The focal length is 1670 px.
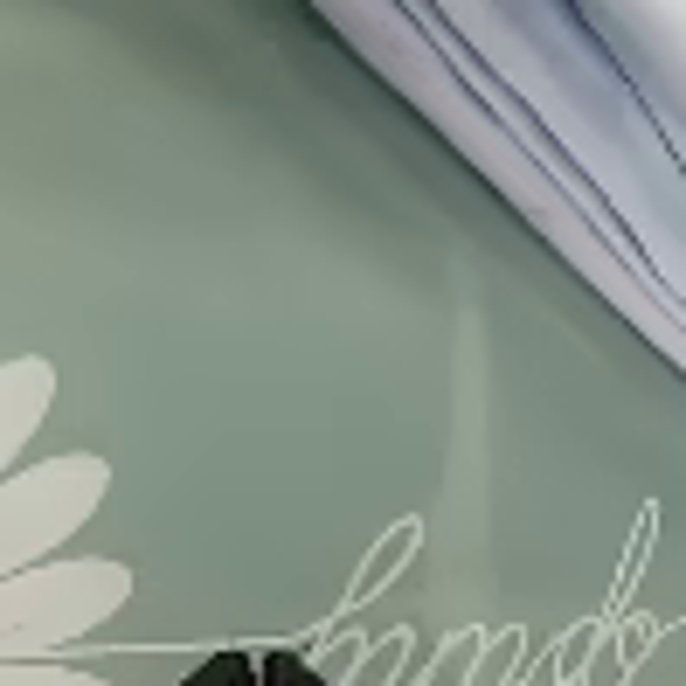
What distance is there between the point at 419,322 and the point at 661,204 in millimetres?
66

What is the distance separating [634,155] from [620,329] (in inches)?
1.36

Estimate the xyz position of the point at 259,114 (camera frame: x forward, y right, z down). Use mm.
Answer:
(285, -14, -39)

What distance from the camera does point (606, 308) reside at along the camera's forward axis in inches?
13.21

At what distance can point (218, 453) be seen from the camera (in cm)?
28.3

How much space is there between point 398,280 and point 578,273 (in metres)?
0.045

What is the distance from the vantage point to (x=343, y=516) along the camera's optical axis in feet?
0.982

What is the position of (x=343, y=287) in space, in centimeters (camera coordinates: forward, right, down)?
(29.7, 0.0, -1.0)

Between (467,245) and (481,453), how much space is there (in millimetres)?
40

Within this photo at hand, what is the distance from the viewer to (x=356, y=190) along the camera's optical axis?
29.8 cm

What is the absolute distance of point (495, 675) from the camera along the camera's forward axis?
0.324 metres

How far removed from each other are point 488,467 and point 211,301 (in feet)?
0.230

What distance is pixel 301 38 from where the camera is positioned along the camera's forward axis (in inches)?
11.39

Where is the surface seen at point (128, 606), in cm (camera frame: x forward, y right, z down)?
(27.4, -3.6, 4.4)

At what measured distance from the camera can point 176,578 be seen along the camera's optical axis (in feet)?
0.917

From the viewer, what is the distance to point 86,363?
0.878 feet

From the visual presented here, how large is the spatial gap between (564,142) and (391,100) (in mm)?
43

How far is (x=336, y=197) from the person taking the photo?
0.295 metres
